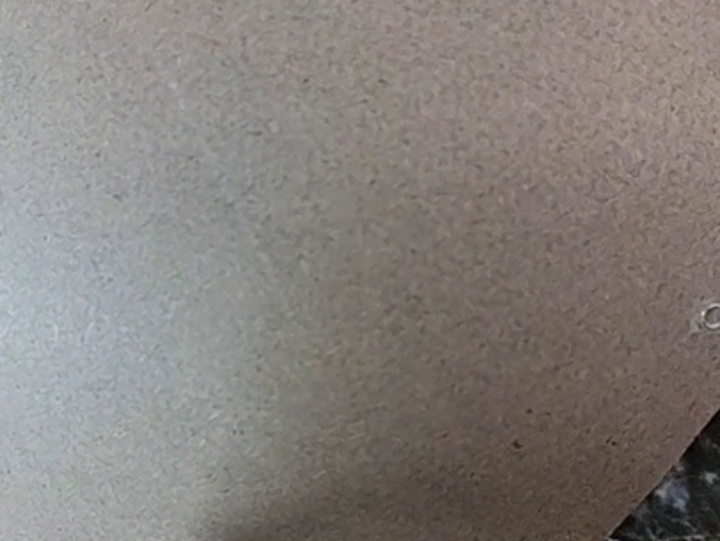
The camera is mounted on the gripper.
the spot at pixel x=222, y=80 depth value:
0.086 m
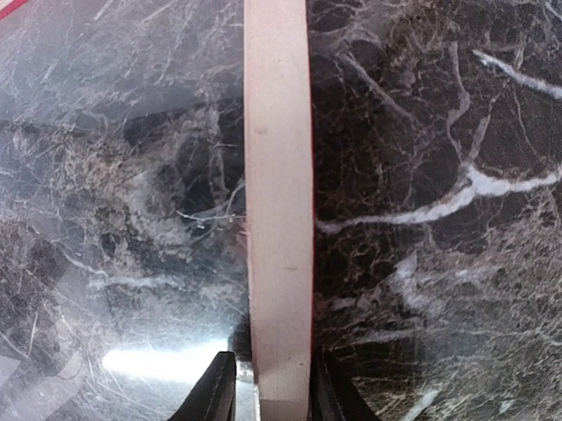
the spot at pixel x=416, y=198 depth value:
0.088 m
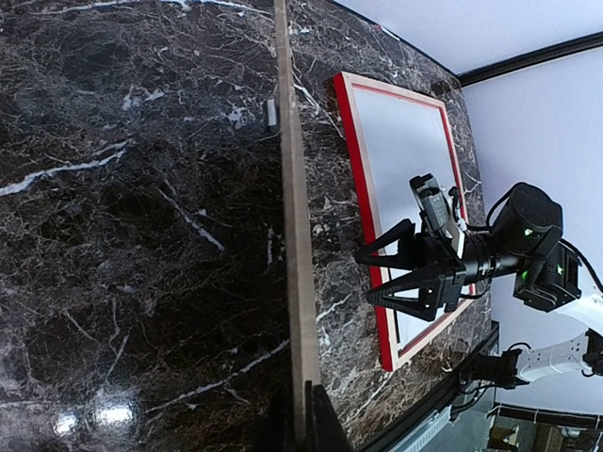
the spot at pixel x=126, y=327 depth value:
0.243 m
